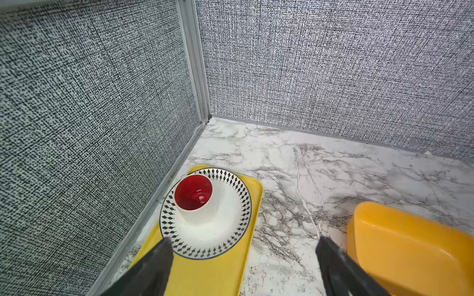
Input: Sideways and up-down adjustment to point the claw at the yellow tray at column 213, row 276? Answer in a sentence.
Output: Adjust 56 millimeters left and 256 millimeters down.
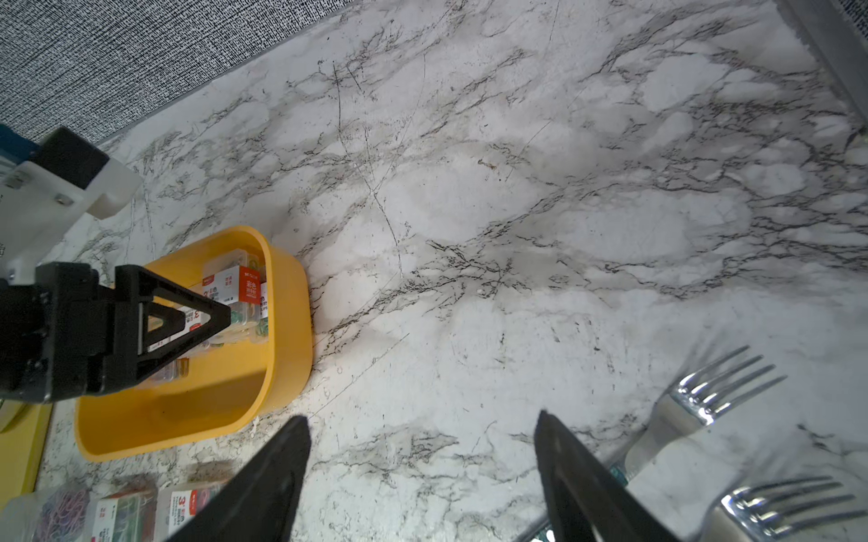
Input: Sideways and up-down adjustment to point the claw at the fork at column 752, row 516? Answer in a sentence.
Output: Adjust 188 millimeters right and 112 millimeters down.
